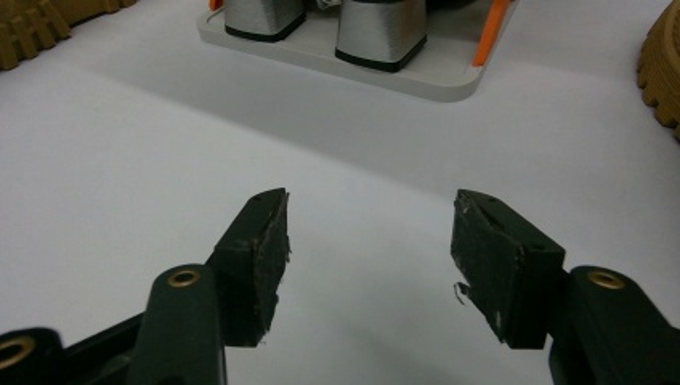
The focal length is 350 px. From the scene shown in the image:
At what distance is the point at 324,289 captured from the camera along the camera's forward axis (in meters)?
0.152

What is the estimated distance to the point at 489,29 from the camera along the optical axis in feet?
0.715

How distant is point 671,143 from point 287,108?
0.223m

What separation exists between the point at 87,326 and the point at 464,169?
19.3cm

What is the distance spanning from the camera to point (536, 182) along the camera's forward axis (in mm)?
181

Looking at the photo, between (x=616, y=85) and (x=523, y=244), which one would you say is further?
(x=616, y=85)

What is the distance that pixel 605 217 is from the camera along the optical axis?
0.541ft

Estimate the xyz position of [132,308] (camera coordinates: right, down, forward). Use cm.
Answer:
(-9.0, 5.1, 15.1)

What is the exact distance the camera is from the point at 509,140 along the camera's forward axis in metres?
0.201

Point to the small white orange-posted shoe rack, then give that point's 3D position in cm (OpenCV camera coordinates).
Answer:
[433, 76], at (6.2, -7.7, 23.0)

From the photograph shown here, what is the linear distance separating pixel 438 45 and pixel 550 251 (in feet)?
0.732

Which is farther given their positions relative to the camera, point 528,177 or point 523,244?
point 528,177

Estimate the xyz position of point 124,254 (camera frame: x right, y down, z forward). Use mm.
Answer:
(-105, 30, 169)

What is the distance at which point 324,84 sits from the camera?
24.7 centimetres

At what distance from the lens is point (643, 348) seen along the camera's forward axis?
51 millimetres

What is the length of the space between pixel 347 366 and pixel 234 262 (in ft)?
0.278

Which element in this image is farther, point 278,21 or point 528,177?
point 278,21

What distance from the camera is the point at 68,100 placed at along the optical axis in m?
0.255
